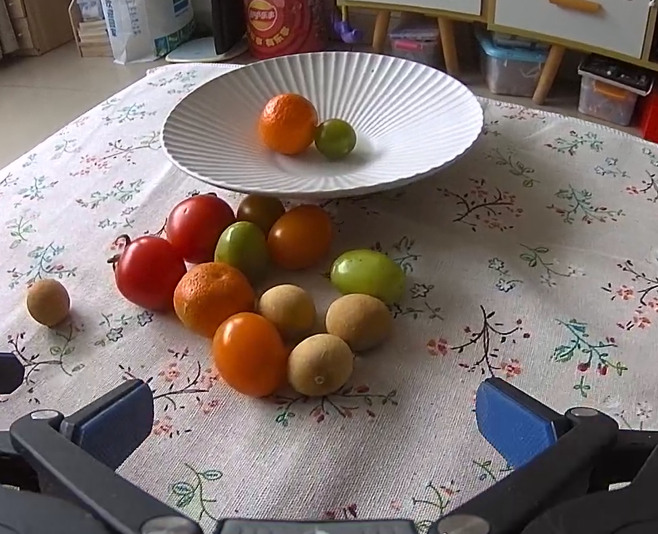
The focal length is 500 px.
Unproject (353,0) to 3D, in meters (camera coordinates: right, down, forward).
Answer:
(0.063, -0.652, 1.103)

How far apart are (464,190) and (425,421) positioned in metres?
0.157

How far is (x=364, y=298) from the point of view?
21.2 centimetres

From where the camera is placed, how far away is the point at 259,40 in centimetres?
132.4

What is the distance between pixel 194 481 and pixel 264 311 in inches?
3.10

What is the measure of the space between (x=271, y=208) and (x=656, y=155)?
30.2 cm

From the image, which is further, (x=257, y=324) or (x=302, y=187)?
(x=302, y=187)

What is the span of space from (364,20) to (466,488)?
4.158ft

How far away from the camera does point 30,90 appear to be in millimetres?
1449

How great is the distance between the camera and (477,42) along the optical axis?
3.723ft

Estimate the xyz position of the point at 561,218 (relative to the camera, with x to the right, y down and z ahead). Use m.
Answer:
(0.141, -0.030, 0.281)

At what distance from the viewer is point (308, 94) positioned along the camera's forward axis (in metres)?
0.365

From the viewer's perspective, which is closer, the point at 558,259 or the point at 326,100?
the point at 558,259

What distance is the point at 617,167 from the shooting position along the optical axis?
0.319 meters

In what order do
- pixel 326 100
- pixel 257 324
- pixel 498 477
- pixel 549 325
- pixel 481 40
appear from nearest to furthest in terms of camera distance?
pixel 498 477, pixel 257 324, pixel 549 325, pixel 326 100, pixel 481 40

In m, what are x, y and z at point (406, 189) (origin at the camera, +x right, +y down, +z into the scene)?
(0.047, -0.046, 0.298)

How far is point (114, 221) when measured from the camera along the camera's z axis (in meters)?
0.300

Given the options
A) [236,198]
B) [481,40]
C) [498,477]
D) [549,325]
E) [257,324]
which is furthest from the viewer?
[481,40]

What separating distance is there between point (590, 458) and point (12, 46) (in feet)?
7.800

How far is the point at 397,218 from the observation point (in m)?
0.279

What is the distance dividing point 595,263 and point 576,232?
0.090 ft

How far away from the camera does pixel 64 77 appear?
1.479 m
